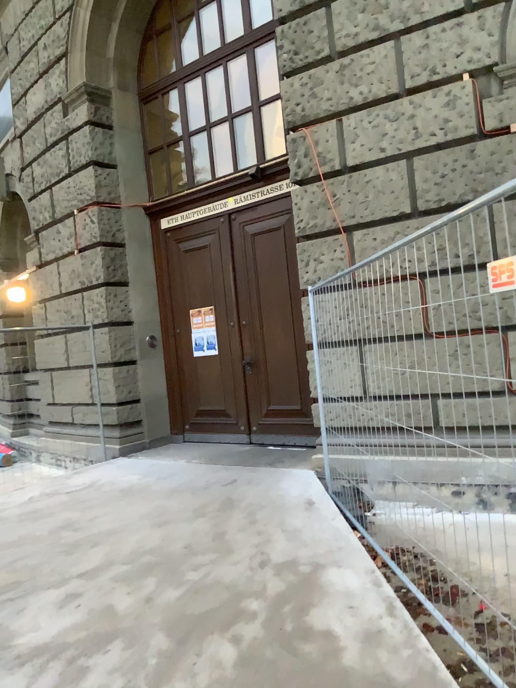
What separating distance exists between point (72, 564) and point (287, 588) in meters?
1.48

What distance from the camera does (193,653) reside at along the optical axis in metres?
2.55

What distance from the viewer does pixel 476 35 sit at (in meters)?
4.49

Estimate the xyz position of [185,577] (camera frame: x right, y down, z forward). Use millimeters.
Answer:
(-418, 1412, 3340)

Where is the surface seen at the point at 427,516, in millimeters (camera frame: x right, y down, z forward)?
(792, 833, 2650)

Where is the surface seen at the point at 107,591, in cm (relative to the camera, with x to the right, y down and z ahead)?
(-85, 145, 325)

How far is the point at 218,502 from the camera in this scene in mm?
4656

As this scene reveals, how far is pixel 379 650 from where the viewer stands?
2.48 m

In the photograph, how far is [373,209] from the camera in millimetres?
4918

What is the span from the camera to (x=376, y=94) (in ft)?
16.1

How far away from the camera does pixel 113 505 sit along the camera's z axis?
481 centimetres

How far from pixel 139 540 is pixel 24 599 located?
0.91 meters

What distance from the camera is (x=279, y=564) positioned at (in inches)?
134

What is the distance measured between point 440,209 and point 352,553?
2.75 meters

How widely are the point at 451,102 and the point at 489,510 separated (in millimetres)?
3556

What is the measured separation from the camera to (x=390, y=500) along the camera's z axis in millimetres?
3184
